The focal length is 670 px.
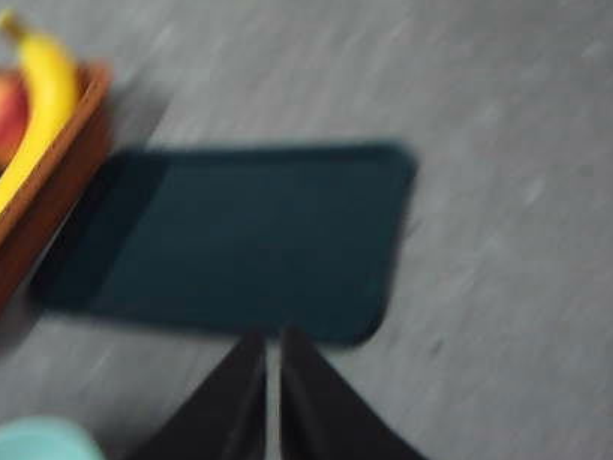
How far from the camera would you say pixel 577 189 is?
1.322 feet

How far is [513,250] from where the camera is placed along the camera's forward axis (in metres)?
0.391

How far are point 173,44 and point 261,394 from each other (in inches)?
23.53

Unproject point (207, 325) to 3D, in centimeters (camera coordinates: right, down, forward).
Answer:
(-6.1, 5.9, 42.0)

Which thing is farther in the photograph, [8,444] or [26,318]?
[26,318]

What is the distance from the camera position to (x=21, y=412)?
42.9 cm

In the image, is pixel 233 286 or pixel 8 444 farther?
pixel 233 286

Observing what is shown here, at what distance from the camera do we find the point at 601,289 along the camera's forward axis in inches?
14.22

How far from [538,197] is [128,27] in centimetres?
48.5

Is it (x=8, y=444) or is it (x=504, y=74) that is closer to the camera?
(x=8, y=444)

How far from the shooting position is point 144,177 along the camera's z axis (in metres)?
0.532

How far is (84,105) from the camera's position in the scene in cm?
51.7

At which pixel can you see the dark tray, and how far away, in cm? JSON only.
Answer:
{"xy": [228, 235], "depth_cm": 46.2}

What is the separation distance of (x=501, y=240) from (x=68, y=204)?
331mm

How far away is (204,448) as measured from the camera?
8.2 cm

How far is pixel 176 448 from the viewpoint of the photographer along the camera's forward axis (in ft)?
0.270

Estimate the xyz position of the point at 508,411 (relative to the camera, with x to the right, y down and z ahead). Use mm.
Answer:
(96, 87, 337)

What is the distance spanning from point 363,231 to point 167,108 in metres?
0.248
